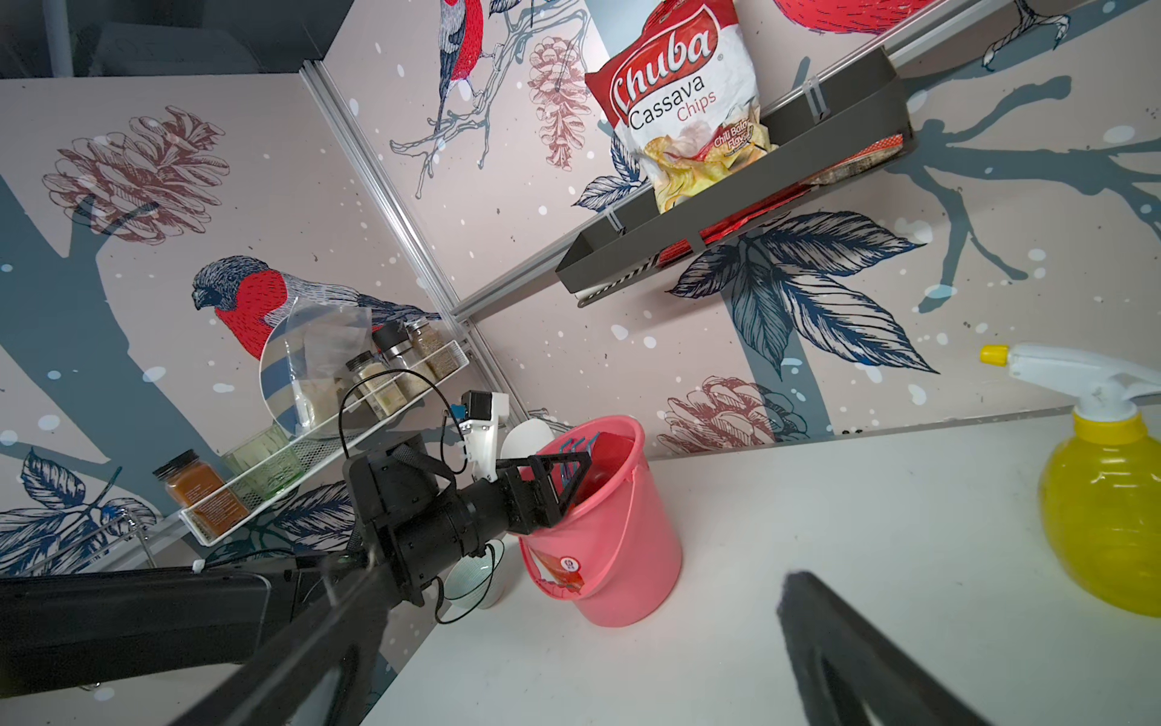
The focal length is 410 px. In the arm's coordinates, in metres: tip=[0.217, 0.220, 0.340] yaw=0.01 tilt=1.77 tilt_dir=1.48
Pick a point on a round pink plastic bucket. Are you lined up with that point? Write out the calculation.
Round pink plastic bucket: pixel (610, 553)
Where the gripper would land if lowered straight down: below the picture
Offset right in the picture ≈ -0.076 m
Offset up in the picture ≈ 0.309 m
Picture right, in the arm's axes = (cos(yaw), sin(yaw)) = (cos(0.01), sin(0.01)) = (1.000, 0.010)
Picture up, in the arm's axes = (-sin(yaw), cos(yaw)) = (-0.010, 1.000)
Move = offset right × picture right + offset up × picture up = -0.076 × (1.000, 0.010) + 0.309 × (-0.010, 1.000) = (-0.079, 0.308) m
New position = tip + move = (0.217, 0.220) + (-0.079, 0.308) = (0.138, 0.528) m
Distance to move = √((-0.079)² + 0.308²) = 0.318 m
Lined up (within 0.02 m)? 0.318 ≥ 0.02, so no
